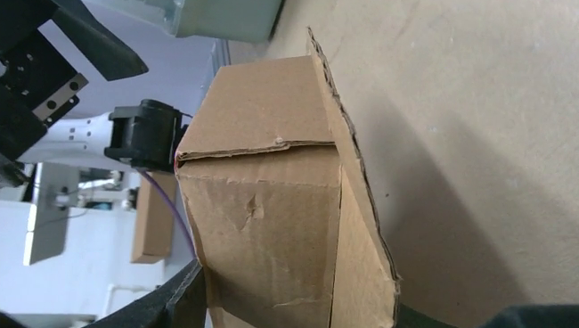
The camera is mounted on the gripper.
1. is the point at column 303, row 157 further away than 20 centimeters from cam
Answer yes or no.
no
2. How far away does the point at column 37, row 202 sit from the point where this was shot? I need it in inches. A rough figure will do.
Roughly 43 inches from the viewpoint.
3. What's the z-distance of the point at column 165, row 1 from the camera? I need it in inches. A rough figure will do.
The point at column 165, row 1 sits about 16 inches away.
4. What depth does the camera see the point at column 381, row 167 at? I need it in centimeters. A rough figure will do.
The camera is 24 centimeters from the point at column 381, row 167.
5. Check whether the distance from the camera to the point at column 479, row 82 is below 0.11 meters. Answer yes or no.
no
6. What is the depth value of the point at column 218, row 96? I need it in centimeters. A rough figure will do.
14 centimeters, roughly.
